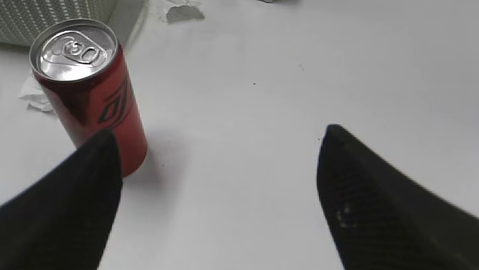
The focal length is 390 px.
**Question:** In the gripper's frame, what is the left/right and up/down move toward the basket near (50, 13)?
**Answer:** You'd move 6.2 inches to the left and 1.0 inches down.

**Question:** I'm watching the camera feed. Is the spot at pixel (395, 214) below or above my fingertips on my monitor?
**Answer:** The spot at pixel (395, 214) appears below the fingertips in the photo.

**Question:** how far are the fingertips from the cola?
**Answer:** 5.9 inches away.

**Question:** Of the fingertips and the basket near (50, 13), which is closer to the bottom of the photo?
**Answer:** The fingertips are closer to the bottom edge than the basket near (50, 13).

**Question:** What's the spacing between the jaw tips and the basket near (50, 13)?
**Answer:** I'd put it at 12.2 inches.

